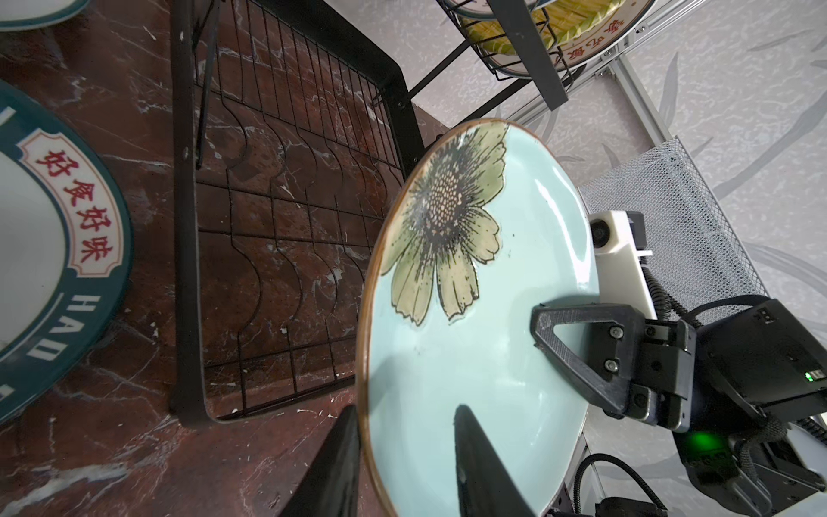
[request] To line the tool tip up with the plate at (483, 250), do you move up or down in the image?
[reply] up
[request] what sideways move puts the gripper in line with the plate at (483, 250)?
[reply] right: 3.9 cm
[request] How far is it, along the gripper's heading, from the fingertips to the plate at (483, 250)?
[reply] 7.7 cm
